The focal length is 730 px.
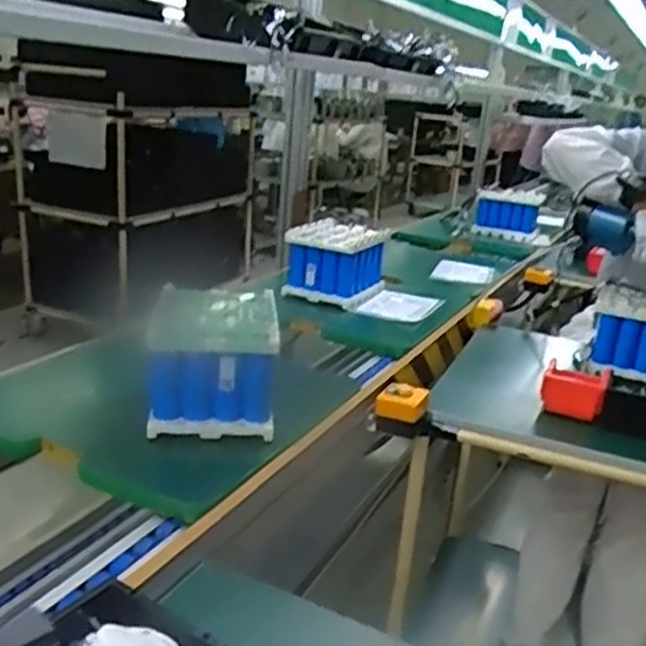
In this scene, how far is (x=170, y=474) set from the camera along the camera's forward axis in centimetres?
102.3

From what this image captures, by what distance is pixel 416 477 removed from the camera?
1.333 meters

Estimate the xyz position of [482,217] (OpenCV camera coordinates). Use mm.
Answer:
(560, -371, 2564)

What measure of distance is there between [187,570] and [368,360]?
2.332ft

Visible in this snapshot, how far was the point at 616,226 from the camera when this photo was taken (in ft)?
4.951

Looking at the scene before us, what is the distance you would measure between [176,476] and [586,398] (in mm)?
708

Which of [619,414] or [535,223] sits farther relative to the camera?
[535,223]

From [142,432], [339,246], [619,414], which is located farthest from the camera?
[339,246]

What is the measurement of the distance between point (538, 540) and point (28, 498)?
3.404 feet

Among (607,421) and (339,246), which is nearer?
(607,421)

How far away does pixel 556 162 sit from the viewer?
1.524 m

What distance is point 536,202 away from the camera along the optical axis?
262.1 cm

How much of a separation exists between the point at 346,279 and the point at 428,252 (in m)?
0.805

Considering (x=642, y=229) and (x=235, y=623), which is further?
(x=642, y=229)

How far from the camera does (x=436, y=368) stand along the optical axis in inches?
60.74

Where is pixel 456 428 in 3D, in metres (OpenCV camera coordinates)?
(0.226, 0.178, 1.228)

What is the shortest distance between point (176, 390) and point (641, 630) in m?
1.042

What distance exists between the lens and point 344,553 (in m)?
1.513

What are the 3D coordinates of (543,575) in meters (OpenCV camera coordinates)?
(0.464, 0.531, 1.528)

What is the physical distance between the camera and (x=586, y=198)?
151.0cm

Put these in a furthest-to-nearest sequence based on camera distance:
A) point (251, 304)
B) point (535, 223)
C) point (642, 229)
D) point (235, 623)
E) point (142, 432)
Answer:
1. point (535, 223)
2. point (642, 229)
3. point (251, 304)
4. point (142, 432)
5. point (235, 623)

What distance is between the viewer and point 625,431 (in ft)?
4.129

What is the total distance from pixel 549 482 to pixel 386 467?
399mm
